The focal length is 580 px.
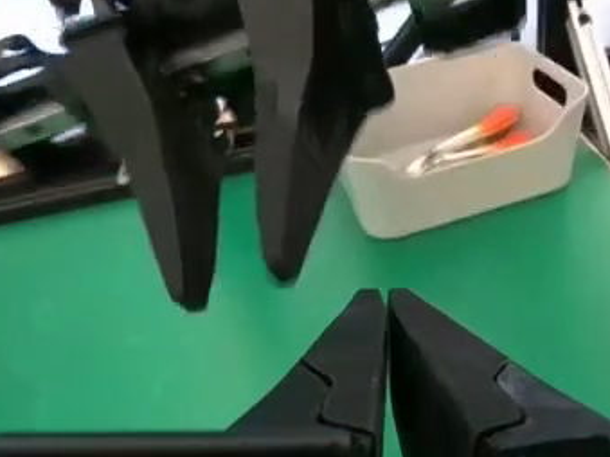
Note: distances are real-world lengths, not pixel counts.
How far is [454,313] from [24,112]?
28.5 cm

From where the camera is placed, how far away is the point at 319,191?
0.486 feet

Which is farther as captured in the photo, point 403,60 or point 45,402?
point 403,60

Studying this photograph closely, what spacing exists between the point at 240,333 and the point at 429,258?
5.84 inches

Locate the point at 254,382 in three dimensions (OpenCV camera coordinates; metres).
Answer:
(-0.032, 0.098, 0.375)

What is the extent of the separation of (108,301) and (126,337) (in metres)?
0.048

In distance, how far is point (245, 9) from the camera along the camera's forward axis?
0.150m

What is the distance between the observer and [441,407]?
2.77 inches

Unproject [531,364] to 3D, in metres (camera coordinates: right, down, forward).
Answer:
(0.135, 0.081, 0.342)

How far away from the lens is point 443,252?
0.433 m

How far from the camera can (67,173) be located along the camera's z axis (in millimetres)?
619

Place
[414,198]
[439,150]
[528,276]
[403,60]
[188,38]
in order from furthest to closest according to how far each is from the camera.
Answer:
1. [403,60]
2. [439,150]
3. [414,198]
4. [528,276]
5. [188,38]

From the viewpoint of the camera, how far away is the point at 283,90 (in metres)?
0.143

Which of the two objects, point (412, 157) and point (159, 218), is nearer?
point (159, 218)

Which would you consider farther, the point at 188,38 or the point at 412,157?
the point at 412,157

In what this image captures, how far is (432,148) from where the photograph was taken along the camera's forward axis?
0.523 m

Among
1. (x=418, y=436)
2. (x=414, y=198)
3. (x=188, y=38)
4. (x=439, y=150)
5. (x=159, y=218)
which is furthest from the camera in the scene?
(x=439, y=150)

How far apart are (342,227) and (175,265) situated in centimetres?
34.6

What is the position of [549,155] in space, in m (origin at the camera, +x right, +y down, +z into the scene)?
(0.188, -0.056, 0.439)

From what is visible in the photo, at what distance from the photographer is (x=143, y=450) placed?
0.117 ft

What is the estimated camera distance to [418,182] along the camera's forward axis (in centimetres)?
42.5
